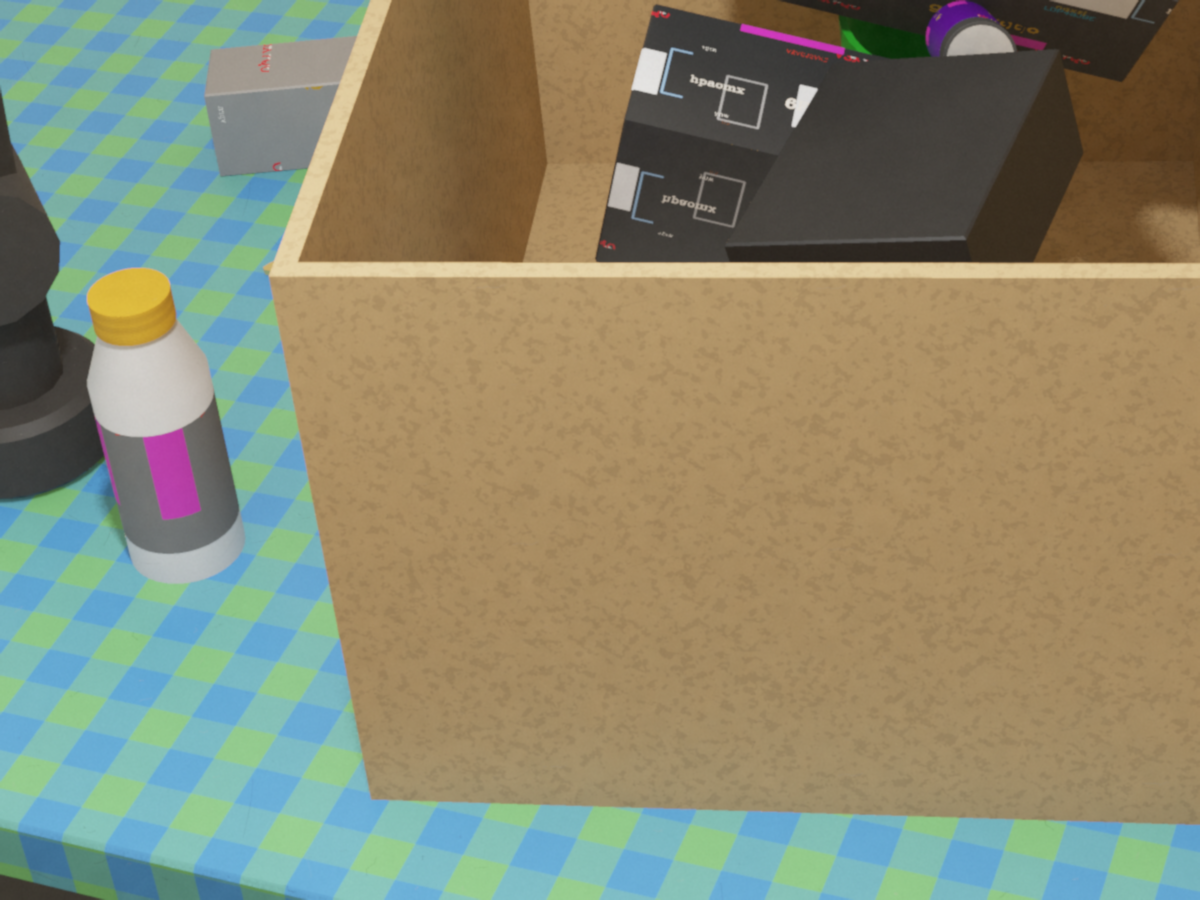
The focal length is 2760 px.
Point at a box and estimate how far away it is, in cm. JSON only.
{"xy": [919, 164], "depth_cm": 87.3}
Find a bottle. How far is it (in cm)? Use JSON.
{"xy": [161, 432], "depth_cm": 100.0}
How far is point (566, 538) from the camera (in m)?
0.860
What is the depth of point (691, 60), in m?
0.987
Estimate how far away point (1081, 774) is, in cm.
89.7
